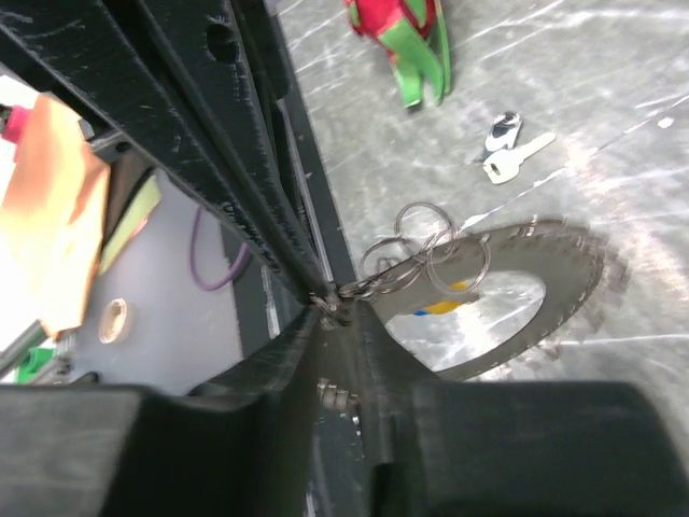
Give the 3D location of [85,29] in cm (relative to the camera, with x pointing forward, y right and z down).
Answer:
(9.2, -5.8, -5.0)

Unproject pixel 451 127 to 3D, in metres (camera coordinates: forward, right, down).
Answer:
(0.378, 0.089, -0.115)

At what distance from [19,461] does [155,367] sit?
0.564 meters

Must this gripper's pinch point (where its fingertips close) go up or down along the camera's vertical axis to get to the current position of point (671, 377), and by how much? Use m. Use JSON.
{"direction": "down", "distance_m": 0.050}

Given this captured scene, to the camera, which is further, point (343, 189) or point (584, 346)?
point (343, 189)

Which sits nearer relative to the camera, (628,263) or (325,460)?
(628,263)

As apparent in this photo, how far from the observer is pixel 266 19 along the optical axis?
13.6 centimetres

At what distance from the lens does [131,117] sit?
104 millimetres

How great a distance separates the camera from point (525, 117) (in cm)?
33.8

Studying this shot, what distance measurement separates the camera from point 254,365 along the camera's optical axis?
0.089 m

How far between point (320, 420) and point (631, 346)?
0.241m

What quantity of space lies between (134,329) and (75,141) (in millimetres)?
431

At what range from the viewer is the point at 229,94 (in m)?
0.109

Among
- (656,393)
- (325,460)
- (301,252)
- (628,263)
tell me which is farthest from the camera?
(325,460)

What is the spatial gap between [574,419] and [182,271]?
1.907ft

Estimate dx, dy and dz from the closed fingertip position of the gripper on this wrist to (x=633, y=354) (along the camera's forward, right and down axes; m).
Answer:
(0.099, 0.172, 0.040)

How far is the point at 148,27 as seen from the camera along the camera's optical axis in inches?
3.83

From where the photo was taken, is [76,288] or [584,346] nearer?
[584,346]

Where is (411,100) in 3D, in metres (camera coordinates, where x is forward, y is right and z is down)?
(0.408, 0.057, -0.150)

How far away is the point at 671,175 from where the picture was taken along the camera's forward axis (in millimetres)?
265

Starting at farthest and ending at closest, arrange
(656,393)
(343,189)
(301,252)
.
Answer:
(343,189) → (656,393) → (301,252)

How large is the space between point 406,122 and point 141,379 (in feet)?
1.490

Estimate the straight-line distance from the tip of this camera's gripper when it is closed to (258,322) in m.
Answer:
0.311

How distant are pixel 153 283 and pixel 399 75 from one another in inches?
17.03

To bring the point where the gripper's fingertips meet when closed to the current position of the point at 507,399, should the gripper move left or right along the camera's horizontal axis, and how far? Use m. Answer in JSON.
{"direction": "right", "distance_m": 0.018}

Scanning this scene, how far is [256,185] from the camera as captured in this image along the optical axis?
4.74 inches

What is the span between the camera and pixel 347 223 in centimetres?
41.8
